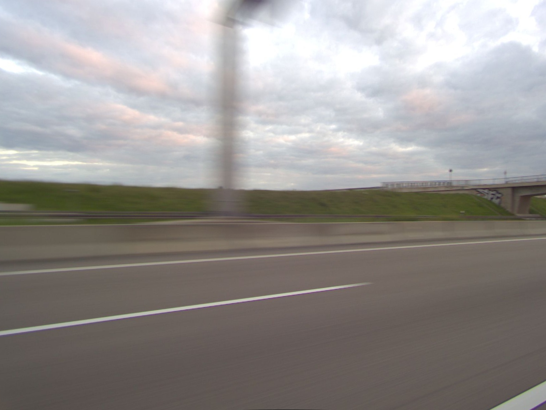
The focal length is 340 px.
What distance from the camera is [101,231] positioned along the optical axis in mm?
8771

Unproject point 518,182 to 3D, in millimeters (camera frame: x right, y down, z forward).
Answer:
(44936, -3986, 59661)

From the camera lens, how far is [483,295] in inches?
223

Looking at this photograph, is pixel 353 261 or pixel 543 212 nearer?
pixel 353 261

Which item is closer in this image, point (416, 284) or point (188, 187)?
point (416, 284)

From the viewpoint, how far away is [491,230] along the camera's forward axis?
1724cm

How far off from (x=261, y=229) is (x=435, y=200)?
5070 centimetres

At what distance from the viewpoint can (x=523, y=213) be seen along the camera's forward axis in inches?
2451

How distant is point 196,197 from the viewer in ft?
112

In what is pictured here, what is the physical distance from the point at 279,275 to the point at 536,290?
487 centimetres

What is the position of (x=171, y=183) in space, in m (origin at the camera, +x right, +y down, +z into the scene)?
(-10.47, -2.10, 35.45)

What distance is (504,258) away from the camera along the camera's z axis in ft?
31.8

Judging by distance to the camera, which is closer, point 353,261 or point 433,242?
point 353,261

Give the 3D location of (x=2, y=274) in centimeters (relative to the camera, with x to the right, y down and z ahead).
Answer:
(-518, 128, 668)

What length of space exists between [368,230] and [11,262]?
1098 centimetres

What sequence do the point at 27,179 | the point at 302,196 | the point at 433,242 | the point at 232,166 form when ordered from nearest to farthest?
1. the point at 232,166
2. the point at 433,242
3. the point at 27,179
4. the point at 302,196

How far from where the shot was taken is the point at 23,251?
792cm

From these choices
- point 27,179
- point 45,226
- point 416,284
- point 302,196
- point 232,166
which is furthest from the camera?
point 302,196

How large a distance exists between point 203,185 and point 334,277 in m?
33.0

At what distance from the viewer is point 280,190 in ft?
136

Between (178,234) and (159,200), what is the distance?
24.0 metres

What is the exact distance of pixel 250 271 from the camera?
7428 mm

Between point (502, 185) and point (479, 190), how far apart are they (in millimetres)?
3924
